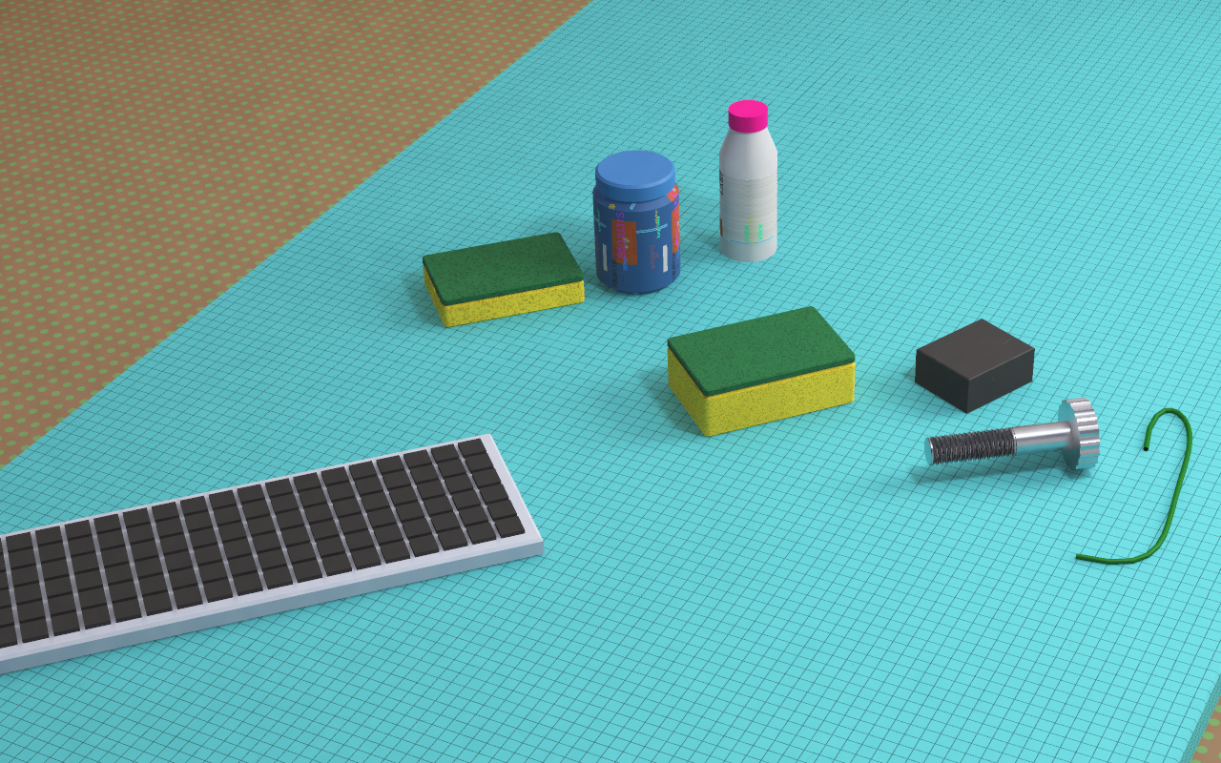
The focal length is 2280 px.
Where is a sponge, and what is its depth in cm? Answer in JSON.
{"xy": [503, 279], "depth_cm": 171.9}
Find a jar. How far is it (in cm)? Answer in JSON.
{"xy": [636, 222], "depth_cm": 170.2}
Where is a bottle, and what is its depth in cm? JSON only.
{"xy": [748, 185], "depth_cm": 174.2}
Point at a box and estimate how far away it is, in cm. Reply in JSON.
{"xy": [974, 365], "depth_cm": 159.0}
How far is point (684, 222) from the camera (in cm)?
183.5
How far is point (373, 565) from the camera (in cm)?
144.7
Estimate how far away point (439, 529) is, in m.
1.47
